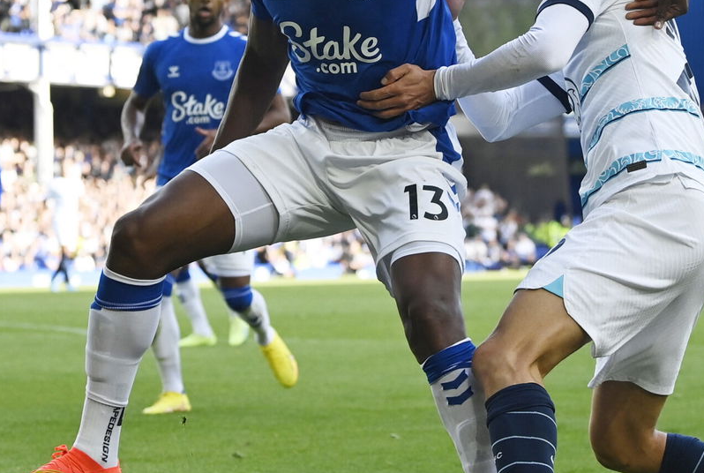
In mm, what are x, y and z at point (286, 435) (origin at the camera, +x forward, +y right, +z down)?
(8618, -335, 1013)

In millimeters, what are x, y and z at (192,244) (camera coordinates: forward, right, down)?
(5102, -481, 22)

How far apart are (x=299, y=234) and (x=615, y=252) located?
4.03 ft

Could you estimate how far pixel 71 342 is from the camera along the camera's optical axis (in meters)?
15.5

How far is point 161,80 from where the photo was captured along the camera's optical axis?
34.6ft

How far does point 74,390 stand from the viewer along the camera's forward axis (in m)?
11.1

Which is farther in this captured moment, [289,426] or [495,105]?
[289,426]

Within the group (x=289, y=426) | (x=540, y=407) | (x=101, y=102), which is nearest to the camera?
(x=540, y=407)

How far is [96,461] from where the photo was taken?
519cm

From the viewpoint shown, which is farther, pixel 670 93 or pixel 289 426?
pixel 289 426

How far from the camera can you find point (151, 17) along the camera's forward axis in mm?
41050

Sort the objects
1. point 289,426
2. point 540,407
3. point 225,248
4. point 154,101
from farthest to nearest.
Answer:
point 154,101, point 289,426, point 225,248, point 540,407

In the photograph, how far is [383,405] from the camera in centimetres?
1013

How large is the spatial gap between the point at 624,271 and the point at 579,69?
0.73 meters

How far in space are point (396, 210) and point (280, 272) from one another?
3166cm

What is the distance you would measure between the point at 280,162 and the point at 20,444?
342 centimetres

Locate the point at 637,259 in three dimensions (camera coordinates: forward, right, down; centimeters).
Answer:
(448, 76, 6)

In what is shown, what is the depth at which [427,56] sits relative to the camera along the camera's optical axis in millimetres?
5266

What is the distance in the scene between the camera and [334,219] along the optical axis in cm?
537

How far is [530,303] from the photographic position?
14.5 ft

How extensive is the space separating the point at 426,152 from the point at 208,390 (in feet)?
20.1

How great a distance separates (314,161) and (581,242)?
1.08 meters

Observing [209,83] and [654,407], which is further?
[209,83]
